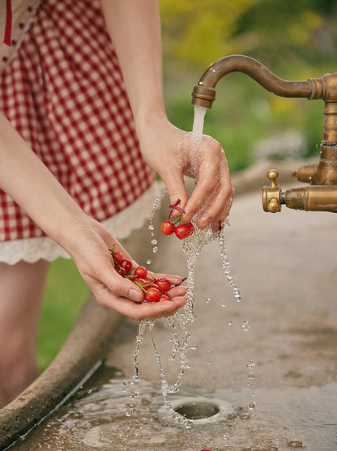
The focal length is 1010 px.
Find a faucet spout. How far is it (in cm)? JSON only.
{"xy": [250, 70], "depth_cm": 139.2}
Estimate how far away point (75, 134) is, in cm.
181.7
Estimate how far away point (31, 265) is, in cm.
180.8
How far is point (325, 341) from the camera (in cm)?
196.4
